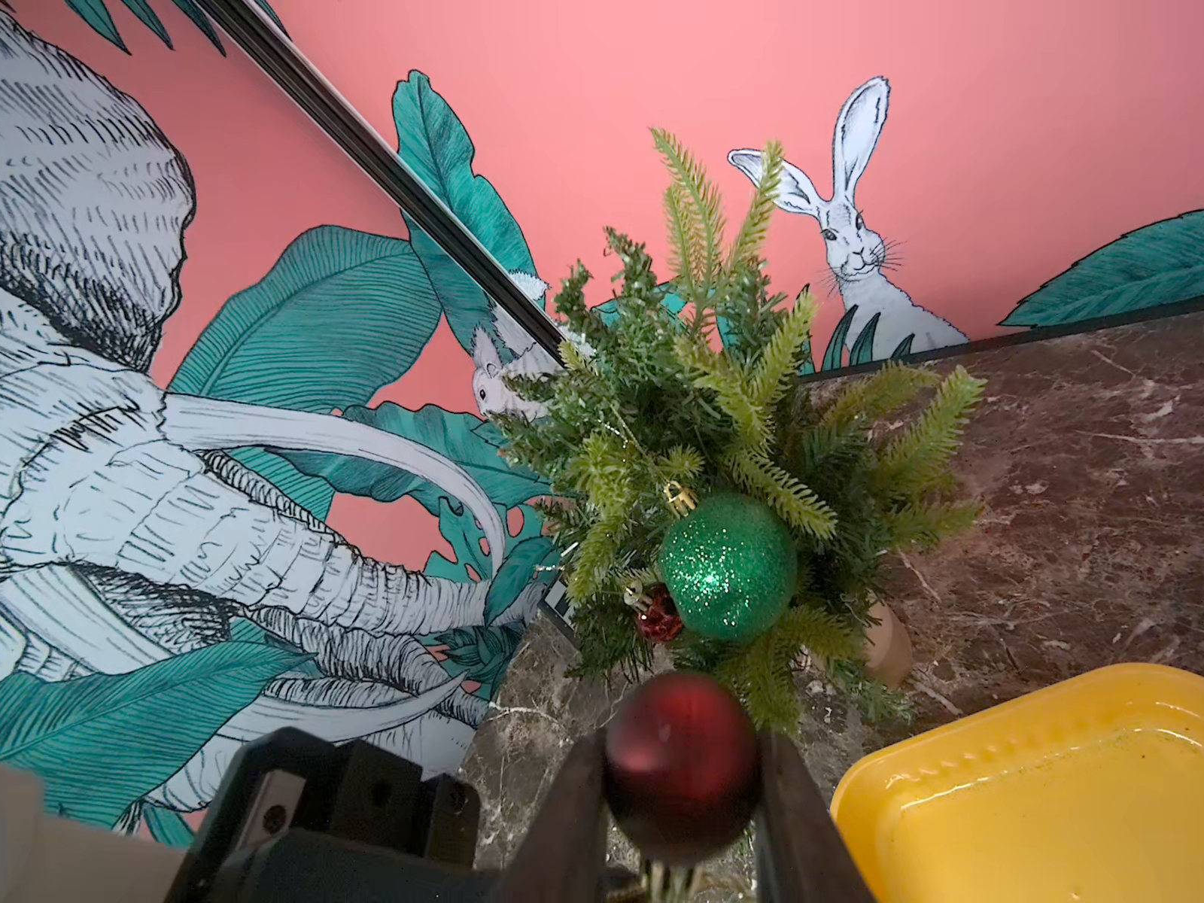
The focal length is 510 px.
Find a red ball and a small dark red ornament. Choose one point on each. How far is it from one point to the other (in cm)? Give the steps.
Red ball: pixel (684, 776), depth ≈ 7.8 cm
Small dark red ornament: pixel (659, 622), depth ≈ 23.8 cm
Gap across the image ≈ 2.6 cm
Depth gap = 23.8 - 7.8 = 16.0 cm
Straight-line distance = √(gap across the image² + depth gap²) = √(2.6² + 16.0²) = 16.2 cm
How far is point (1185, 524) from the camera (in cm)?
36.9
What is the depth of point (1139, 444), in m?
0.414
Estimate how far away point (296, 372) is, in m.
0.631
